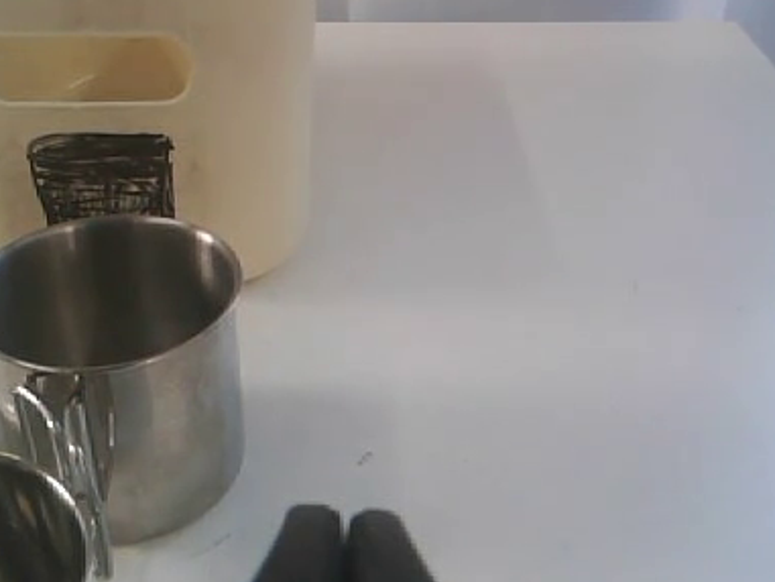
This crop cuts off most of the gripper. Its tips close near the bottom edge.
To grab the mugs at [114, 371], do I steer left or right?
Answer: Left
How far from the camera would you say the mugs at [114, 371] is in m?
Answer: 0.304 m
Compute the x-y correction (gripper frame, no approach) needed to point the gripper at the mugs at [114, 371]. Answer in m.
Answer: Left: 0.067 m; down: 0.052 m
